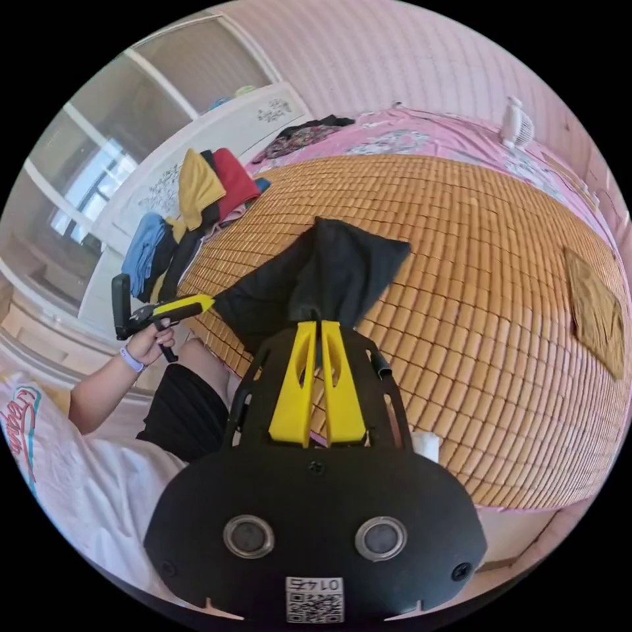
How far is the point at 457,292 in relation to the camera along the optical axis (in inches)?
9.69

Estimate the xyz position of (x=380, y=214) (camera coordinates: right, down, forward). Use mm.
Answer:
(149, -247, 371)

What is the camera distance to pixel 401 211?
13.85 inches

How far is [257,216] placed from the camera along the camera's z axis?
1.859ft

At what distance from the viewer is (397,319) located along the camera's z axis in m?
0.274

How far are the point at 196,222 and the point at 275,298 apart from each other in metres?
0.532

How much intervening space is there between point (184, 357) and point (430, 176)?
84.2 centimetres

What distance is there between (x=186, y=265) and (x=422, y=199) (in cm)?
84.8

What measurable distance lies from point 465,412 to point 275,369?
0.267 meters

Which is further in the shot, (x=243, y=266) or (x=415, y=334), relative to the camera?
(x=243, y=266)

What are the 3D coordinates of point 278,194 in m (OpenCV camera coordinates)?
(-0.140, -0.471, 0.581)

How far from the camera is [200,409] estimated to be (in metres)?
0.333

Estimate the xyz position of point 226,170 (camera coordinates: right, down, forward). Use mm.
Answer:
(-350, -590, 523)

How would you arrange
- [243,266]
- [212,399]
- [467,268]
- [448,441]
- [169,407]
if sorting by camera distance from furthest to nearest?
[243,266] → [212,399] → [169,407] → [467,268] → [448,441]

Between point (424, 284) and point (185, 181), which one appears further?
point (185, 181)

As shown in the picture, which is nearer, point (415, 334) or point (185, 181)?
point (415, 334)

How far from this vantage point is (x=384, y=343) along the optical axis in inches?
10.55

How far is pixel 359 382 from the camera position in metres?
0.076

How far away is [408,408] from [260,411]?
23.2cm

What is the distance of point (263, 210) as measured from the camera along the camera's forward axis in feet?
1.858

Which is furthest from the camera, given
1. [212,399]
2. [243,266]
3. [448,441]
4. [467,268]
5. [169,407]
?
[243,266]

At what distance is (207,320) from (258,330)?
0.213 meters

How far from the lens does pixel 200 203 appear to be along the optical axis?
50.7 cm
